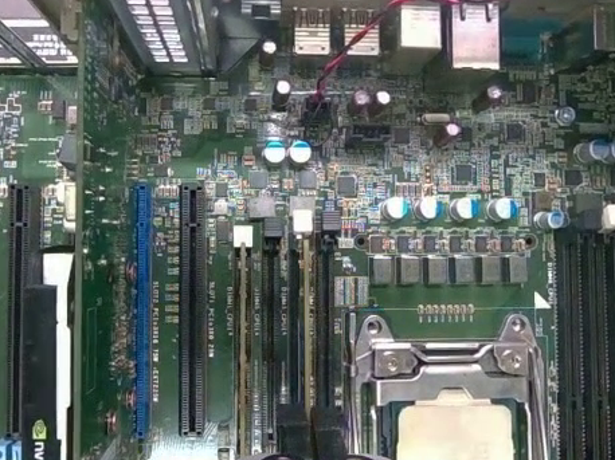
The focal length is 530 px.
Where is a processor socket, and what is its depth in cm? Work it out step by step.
Pixel: (451, 405)
Opposite edges: (398, 435), (512, 435)
Size in pixels = 512 - 398 = 114 px
True size ≈ 4.3 cm
Depth = focal length · true size / size in pixels = 530 · 4.3 / 114 = 20.0 cm
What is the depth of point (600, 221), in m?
0.19
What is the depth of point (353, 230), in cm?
20.3
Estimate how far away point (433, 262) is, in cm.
19.7
